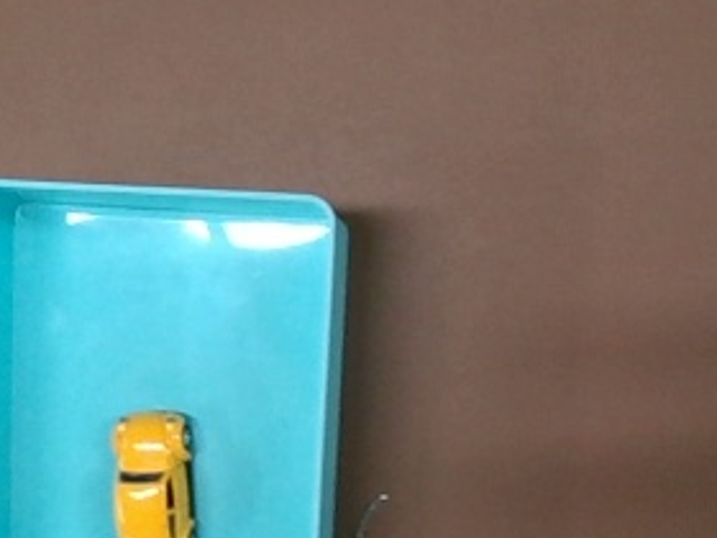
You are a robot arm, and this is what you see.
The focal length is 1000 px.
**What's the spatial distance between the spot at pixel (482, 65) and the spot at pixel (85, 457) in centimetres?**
36.3 centimetres.

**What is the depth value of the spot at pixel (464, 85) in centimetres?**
61.8 centimetres.

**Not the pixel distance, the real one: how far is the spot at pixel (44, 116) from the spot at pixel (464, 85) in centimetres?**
27.1 centimetres.

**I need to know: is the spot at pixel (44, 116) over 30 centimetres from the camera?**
Yep.

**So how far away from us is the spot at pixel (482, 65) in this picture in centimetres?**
61.6 centimetres.

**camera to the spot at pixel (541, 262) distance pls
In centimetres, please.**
61.3 centimetres.

